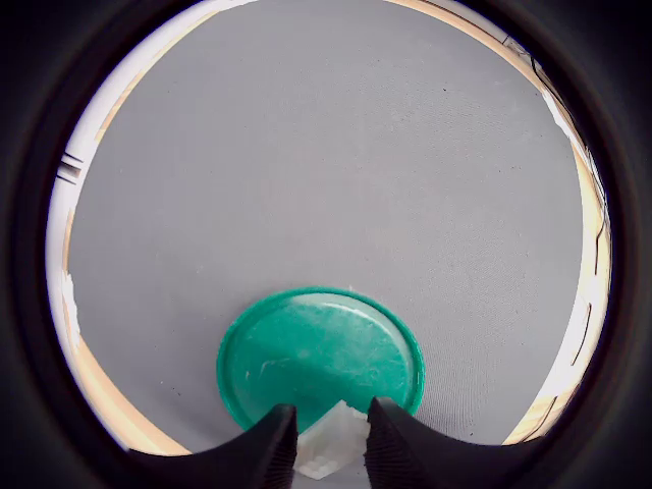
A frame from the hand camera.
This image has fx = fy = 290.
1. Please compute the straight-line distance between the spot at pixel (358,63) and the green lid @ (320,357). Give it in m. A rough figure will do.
0.14
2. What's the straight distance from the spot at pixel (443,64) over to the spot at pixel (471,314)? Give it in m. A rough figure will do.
0.14
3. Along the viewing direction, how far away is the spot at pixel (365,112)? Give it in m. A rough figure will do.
0.11
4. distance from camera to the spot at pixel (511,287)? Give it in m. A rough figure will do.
0.11
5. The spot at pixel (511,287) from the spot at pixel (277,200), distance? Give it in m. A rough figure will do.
0.11
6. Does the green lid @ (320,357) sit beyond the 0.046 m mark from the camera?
yes
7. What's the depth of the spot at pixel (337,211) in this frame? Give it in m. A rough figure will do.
0.11
